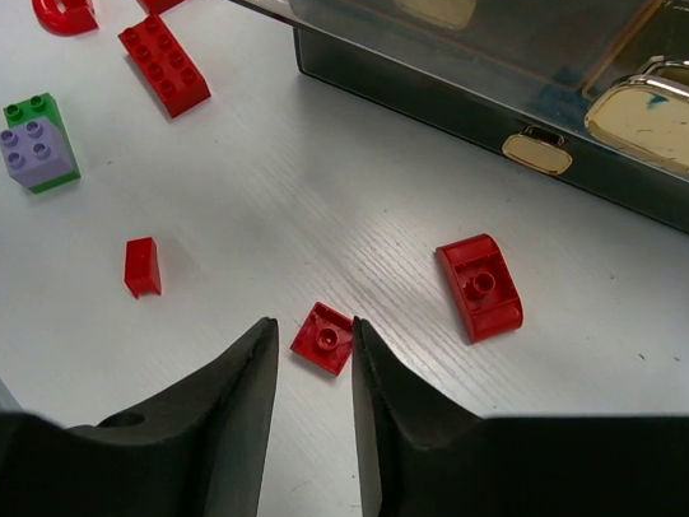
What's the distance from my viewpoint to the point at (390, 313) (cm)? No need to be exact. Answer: 31 centimeters
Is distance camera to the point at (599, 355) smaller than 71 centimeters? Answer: yes
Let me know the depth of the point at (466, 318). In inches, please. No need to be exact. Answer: 12 inches
